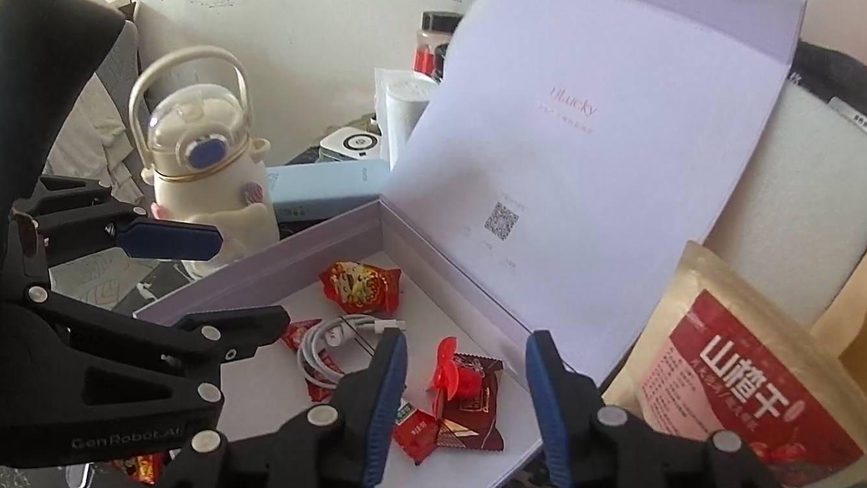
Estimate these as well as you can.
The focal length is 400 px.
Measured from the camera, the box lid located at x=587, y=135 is 22.8 centimetres away.
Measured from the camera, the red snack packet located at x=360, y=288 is 28.7 centimetres away.
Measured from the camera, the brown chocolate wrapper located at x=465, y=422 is 23.4 centimetres away.
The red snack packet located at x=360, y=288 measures 3.8 centimetres across.
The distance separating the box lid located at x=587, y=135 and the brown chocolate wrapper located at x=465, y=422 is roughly 19.3 centimetres.
